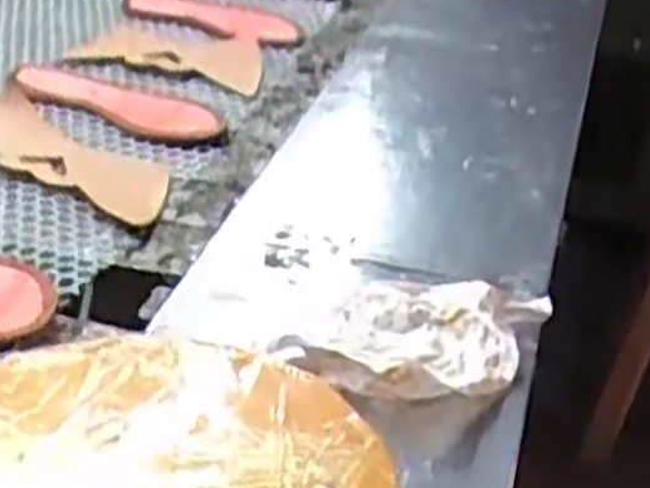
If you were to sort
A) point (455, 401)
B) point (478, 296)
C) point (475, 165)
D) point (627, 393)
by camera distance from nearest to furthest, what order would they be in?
1. point (455, 401)
2. point (478, 296)
3. point (475, 165)
4. point (627, 393)

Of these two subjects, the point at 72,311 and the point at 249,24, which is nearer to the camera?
the point at 72,311

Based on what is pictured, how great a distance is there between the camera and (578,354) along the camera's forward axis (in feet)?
4.528

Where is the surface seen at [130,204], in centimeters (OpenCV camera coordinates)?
(-15.0, -3.1, 78.4)

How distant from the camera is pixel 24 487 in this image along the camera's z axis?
1.421 ft

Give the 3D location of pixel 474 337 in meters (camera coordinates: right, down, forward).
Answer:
(0.092, 0.058, 0.620)

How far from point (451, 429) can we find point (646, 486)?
3.556ft

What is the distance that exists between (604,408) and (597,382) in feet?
0.202

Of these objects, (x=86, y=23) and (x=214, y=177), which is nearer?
(x=214, y=177)

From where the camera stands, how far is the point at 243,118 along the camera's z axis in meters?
0.939

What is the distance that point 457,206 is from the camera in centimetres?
75.9

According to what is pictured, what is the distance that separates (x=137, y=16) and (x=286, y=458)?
2.721 feet

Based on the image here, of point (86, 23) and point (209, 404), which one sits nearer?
point (209, 404)

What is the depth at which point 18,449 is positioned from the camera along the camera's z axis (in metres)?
0.451

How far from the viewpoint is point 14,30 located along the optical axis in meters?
1.120

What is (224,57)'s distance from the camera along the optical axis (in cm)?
104.1

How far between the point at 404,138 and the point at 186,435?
17.48 inches

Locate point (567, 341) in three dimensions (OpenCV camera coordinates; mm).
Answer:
(333, 134, 1369)

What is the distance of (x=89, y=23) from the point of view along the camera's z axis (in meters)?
1.130

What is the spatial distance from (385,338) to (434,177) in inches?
8.22

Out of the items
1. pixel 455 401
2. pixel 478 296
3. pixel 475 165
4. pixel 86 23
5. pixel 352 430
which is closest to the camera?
pixel 352 430

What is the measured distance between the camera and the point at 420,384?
559mm
